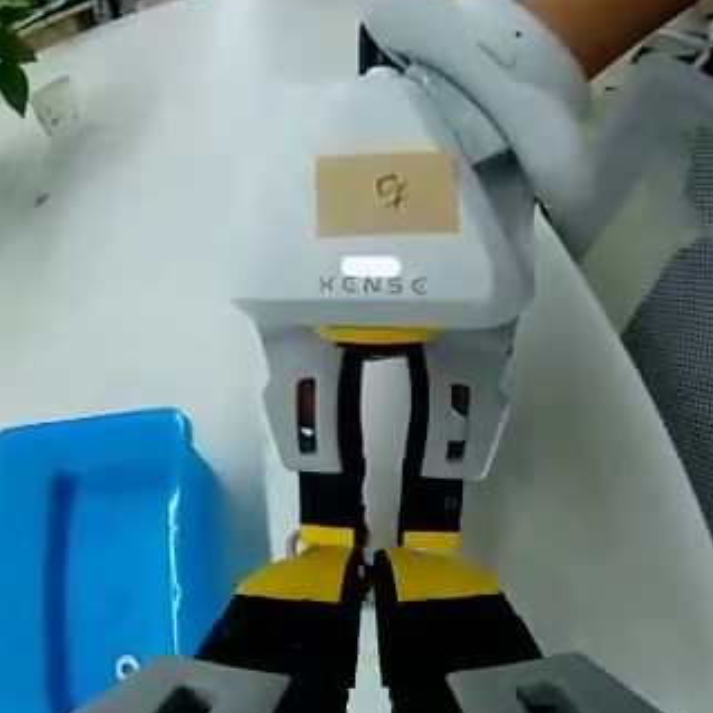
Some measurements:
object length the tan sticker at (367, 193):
25 millimeters.
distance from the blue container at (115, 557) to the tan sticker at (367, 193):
227 millimeters.
